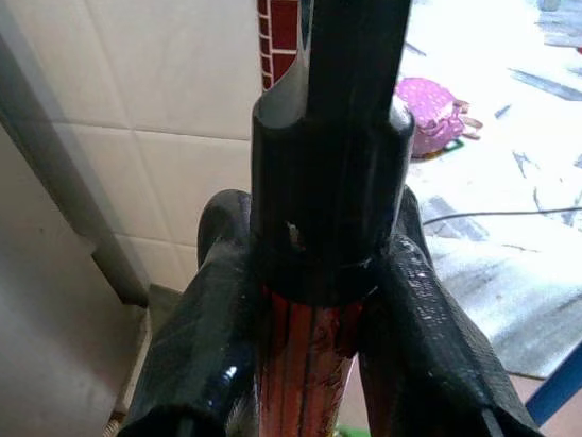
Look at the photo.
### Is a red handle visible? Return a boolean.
True

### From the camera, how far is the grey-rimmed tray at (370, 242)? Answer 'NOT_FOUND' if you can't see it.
NOT_FOUND

